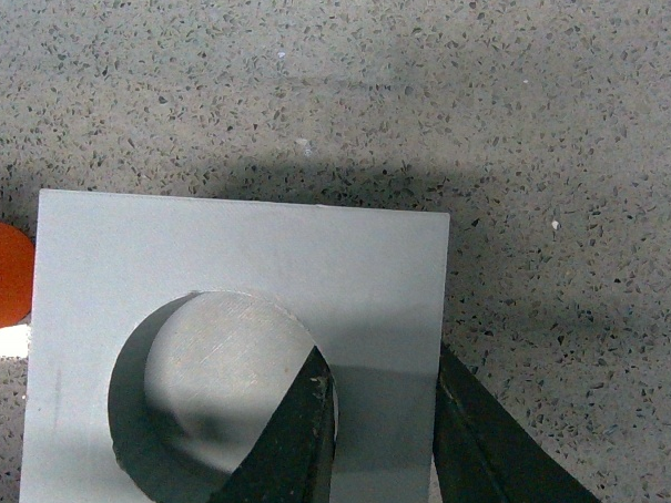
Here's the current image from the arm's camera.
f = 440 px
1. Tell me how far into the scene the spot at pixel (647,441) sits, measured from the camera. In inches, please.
approximately 6.2 in
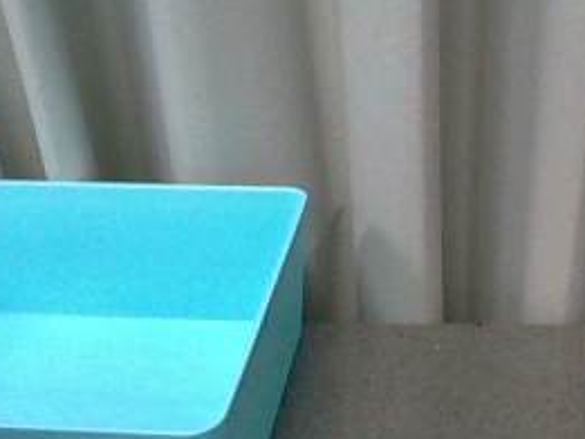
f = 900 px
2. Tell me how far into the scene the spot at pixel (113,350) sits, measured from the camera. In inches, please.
approximately 23.7 in
